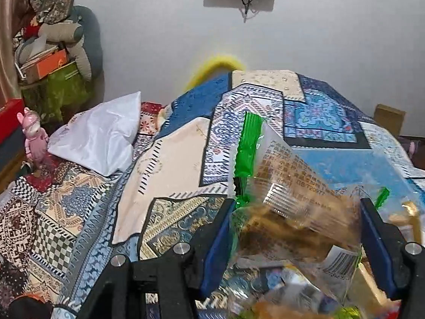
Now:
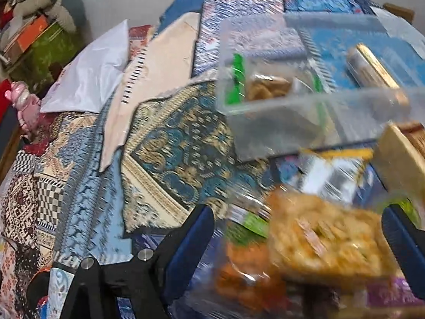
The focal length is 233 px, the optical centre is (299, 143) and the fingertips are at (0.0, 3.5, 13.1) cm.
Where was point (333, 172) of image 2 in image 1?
[306, 286]
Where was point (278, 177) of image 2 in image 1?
[266, 284]
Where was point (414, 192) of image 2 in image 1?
[364, 302]
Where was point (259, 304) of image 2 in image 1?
out of view
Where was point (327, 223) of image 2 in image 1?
out of view
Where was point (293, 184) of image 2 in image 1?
[277, 290]
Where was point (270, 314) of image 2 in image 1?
out of view
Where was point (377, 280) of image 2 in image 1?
out of view
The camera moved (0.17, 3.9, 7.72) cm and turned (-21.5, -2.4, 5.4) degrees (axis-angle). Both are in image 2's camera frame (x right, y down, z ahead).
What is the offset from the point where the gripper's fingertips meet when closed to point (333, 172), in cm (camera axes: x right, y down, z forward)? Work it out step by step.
Same point in image 1: (306, 286)
Lens distortion: too large to triangulate
Estimated depth: about 17.7 cm
Right of the camera = (x - centre x) * depth / focal length = (333 - 299) * 17.7 / 233 = 2.6 cm
Down from the camera = (y - centre y) * depth / focal length = (172 - 143) * 17.7 / 233 = 2.2 cm
Offset = (right, down, depth) - fingertips = (2.6, 2.2, 17.7) - (0.0, 3.5, 13.1) = (2.6, -1.3, 4.6) cm
Between the fingers? no
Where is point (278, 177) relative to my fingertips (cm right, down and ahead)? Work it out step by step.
Same point in image 1: (266, 284)
Lens distortion: too large to triangulate
Estimated depth: about 20.2 cm
Right of the camera = (x - centre x) * depth / focal length = (278 - 299) * 20.2 / 233 = -1.8 cm
Down from the camera = (y - centre y) * depth / focal length = (177 - 143) * 20.2 / 233 = 2.9 cm
Offset = (right, down, depth) - fingertips = (-1.8, 2.9, 20.2) - (0.0, 3.5, 13.1) = (-1.8, -0.6, 7.1) cm
Between the fingers? no
